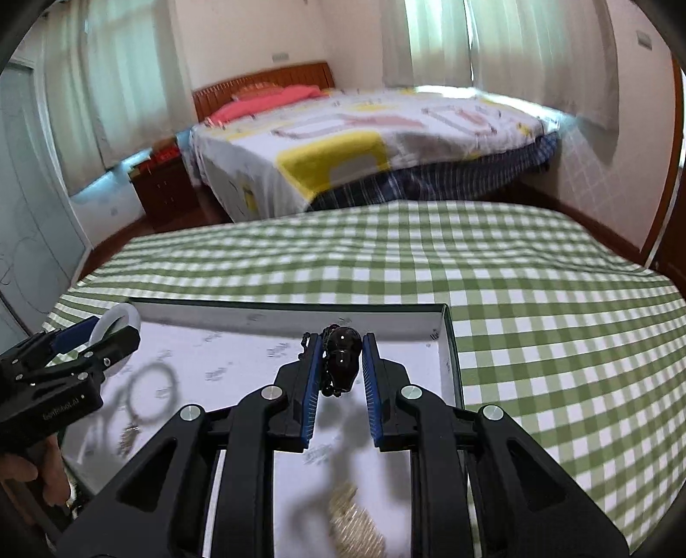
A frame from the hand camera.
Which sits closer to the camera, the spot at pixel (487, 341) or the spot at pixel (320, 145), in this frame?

spot at pixel (487, 341)

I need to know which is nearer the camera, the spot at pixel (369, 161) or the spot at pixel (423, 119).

spot at pixel (369, 161)

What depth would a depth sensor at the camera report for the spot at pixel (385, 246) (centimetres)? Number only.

32

